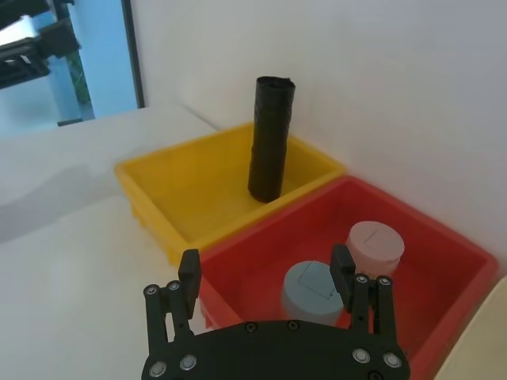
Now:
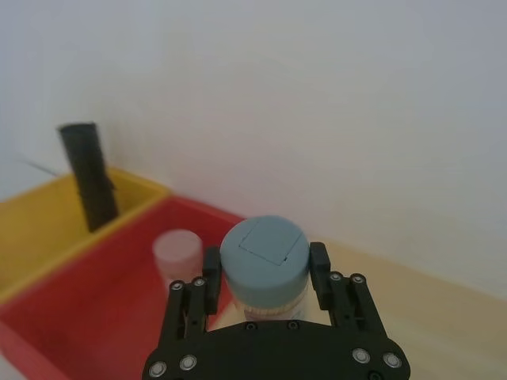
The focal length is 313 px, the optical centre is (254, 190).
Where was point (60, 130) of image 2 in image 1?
[258, 80]
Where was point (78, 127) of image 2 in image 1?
[277, 81]
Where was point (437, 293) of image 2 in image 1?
out of view
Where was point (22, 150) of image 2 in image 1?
[182, 94]
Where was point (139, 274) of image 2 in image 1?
[302, 252]
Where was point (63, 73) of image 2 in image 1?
[256, 19]
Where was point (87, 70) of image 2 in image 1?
[287, 18]
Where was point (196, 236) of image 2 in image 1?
[396, 234]
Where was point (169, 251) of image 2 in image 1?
[367, 244]
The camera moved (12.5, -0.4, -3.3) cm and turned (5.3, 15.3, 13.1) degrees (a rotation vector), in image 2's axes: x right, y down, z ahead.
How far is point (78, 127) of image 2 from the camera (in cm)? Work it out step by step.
Same point in image 1: (277, 81)
Lens distortion: small
Corrected for the turn = (277, 81) rotated by (-5.3, -15.3, -13.1) degrees = (172, 117)
Shift in x = 172 - 78 = 94 px
Pixels from centre = 172 - 254 = -82 px
Depth = (focal length * move right - pixels from centre * move ahead) / shift = (313 * 12.5 - (-82) * (-3.3)) / 94 = (3912.5 - 270.6) / 94 = 3641.9 / 94 = 38.7 cm
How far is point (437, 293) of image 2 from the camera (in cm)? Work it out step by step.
Same point in image 1: out of view, so can't triangulate
Estimated depth ~ 30.5 cm
